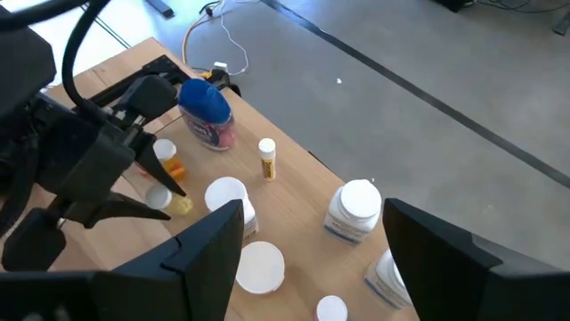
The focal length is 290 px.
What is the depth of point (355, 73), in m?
1.87
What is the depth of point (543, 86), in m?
1.87
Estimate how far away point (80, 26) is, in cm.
17.9
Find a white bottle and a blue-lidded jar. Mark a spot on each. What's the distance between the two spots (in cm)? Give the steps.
White bottle: pixel (354, 208), depth ≈ 26.6 cm
Blue-lidded jar: pixel (205, 107), depth ≈ 32.2 cm
Offset across the image ≈ 18.6 cm
Depth offset = 32.2 - 26.6 = 5.6 cm
Distance = sqrt(offset across the image^2 + depth offset^2) = sqrt(18.6^2 + 5.6^2) = 19.4 cm
